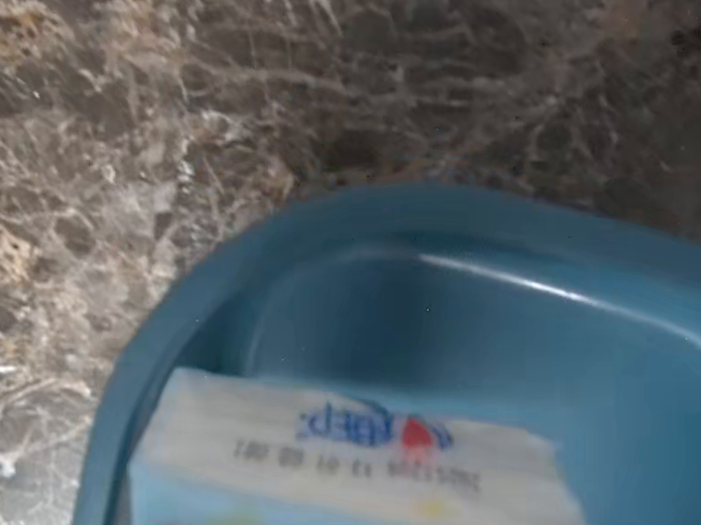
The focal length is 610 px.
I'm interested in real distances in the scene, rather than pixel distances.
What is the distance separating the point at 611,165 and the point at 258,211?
8.5 cm

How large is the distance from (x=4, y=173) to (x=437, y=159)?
0.106 m

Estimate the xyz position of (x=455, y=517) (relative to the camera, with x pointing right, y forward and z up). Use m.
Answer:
(0.010, 0.061, -0.023)

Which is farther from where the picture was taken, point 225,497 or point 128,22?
point 128,22

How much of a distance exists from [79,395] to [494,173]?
0.118 m

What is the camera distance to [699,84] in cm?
14.8

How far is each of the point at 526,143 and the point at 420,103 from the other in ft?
0.088

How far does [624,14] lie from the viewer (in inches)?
5.69

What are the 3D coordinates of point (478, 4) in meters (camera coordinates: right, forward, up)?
(0.029, 0.143, 0.055)

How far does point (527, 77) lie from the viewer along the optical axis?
146 millimetres

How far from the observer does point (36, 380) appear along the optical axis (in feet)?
0.511

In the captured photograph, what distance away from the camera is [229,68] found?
0.143 meters

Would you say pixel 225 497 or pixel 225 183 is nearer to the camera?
pixel 225 497

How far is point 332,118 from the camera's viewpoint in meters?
0.146

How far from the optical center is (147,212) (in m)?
0.149

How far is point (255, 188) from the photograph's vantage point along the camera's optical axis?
149 mm

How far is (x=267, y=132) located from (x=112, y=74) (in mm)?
39

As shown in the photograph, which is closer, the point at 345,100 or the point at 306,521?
the point at 306,521

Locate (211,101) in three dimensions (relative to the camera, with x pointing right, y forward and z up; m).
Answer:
(-0.033, 0.145, 0.036)

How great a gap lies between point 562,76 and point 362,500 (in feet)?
0.381

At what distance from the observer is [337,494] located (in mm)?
61
